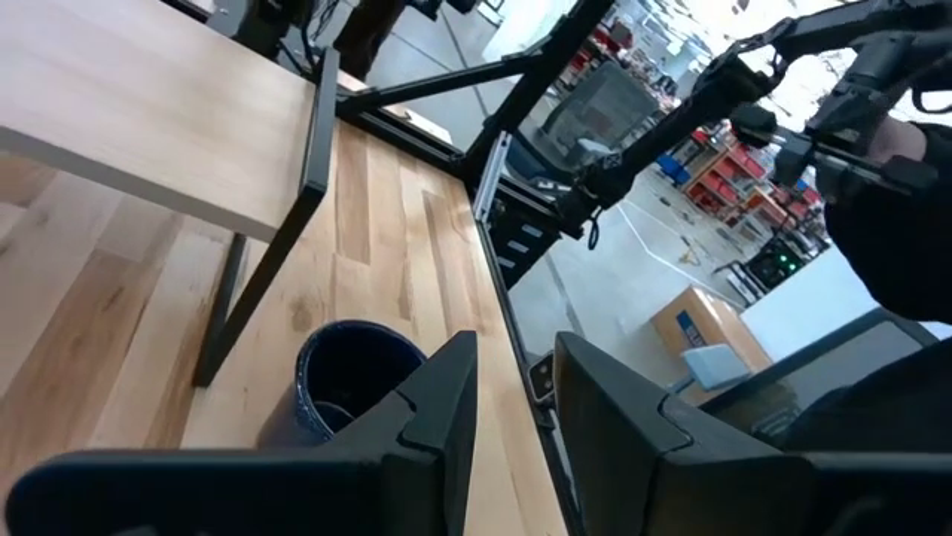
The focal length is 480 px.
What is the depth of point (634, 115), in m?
2.569
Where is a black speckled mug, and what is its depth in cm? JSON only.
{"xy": [359, 358], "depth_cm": 33.4}
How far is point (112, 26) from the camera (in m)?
0.273
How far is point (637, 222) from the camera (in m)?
4.681
